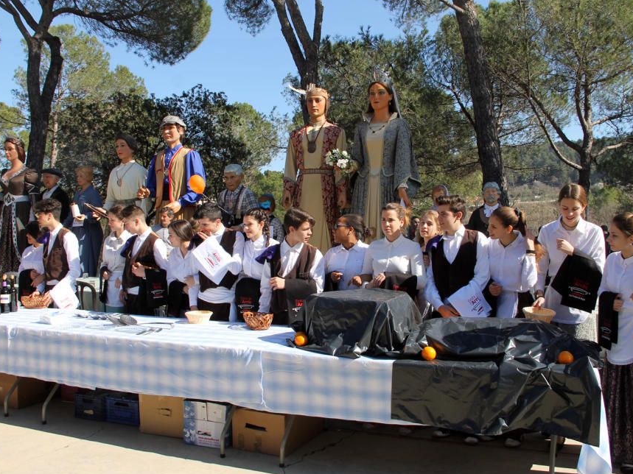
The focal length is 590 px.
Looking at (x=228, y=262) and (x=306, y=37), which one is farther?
(x=306, y=37)

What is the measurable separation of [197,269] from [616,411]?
2.84 metres

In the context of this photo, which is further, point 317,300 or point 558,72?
point 558,72

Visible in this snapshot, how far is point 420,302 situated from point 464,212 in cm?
75

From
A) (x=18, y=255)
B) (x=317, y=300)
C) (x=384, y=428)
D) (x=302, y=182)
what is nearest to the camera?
(x=317, y=300)

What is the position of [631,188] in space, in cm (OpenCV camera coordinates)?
(605, -93, 1122)

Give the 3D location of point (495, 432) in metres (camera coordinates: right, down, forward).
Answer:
(0.80, 0.88, 2.62)

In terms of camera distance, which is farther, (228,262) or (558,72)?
(558,72)

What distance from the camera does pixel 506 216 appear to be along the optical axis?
372cm

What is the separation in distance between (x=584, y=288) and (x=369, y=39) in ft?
24.2

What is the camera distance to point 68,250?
15.5ft

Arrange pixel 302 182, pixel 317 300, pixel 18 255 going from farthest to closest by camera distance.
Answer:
pixel 18 255
pixel 302 182
pixel 317 300

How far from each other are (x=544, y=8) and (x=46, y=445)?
9.30 m

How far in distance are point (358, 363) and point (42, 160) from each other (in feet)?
25.3

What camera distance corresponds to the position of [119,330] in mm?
3524

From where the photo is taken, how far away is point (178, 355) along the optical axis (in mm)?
3206

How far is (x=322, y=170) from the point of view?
5.53 meters

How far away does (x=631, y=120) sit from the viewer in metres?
10.6

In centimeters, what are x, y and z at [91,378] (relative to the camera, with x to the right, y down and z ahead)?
(-131, 83, 345)

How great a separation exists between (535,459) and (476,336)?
89 centimetres

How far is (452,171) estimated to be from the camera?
1076 centimetres

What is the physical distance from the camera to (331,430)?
3658 millimetres

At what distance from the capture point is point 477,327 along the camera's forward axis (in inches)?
114
